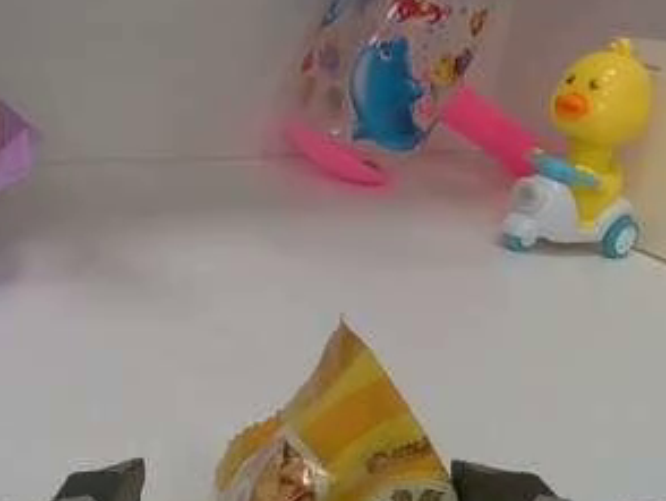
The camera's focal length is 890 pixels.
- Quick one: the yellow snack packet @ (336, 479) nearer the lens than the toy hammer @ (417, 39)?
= yes
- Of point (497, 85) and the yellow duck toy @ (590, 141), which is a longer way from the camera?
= point (497, 85)
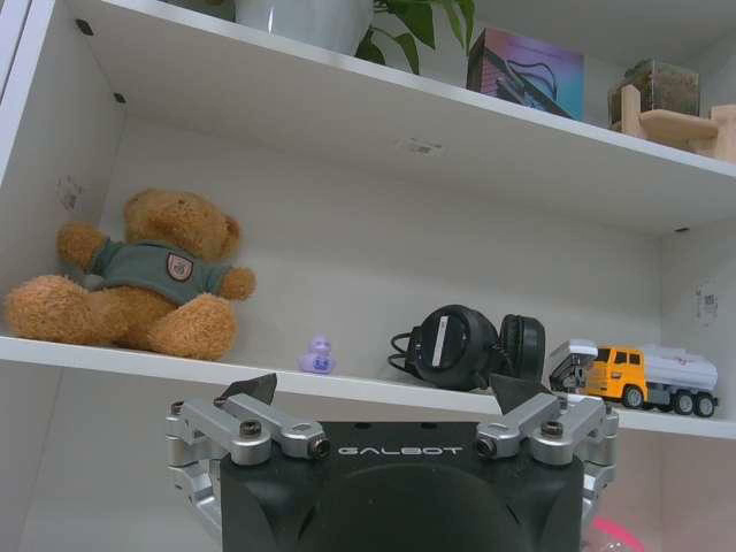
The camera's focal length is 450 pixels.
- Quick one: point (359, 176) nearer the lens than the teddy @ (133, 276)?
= no
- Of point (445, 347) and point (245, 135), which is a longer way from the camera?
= point (245, 135)
